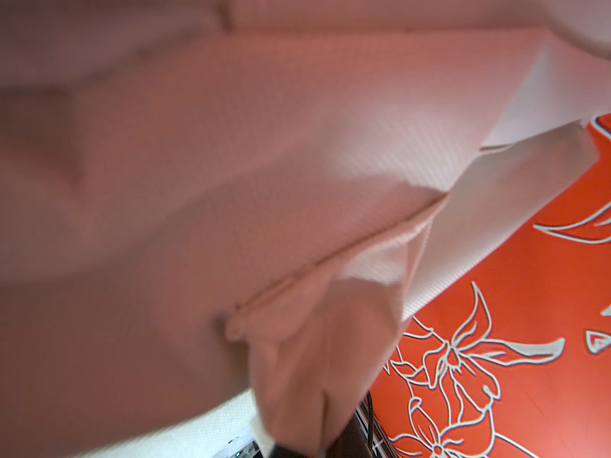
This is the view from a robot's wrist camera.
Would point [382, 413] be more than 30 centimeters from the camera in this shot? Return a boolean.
true
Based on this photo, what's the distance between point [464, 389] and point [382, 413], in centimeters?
Roughly 22.7 centimeters.
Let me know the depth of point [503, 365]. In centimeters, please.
The depth is 52.8 centimeters.
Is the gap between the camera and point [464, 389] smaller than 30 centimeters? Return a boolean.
false
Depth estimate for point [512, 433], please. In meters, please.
About 0.520 meters from the camera.
